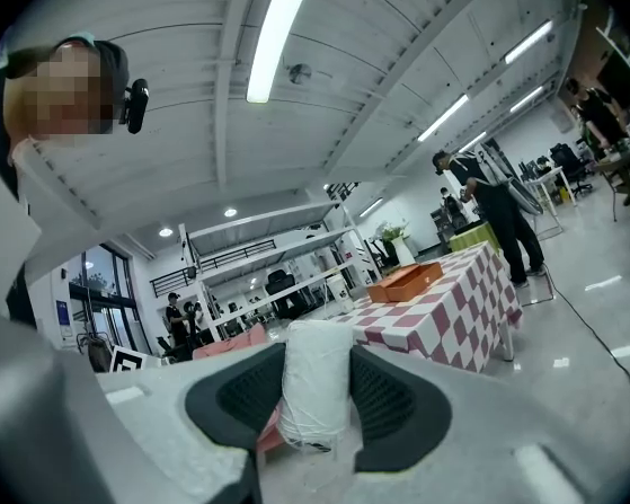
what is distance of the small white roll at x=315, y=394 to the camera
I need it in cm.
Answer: 7.9 cm.
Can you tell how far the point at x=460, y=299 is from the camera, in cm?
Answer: 42.7 cm.
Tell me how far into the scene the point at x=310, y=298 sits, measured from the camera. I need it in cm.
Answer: 568.0 cm.
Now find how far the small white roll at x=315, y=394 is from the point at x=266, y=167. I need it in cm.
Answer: 298.3 cm.
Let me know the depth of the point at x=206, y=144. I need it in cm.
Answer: 167.9 cm.
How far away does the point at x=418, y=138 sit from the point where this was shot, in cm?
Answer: 257.0 cm.
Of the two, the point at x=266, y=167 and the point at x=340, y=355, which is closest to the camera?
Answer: The point at x=340, y=355.
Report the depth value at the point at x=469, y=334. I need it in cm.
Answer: 39.0 cm.
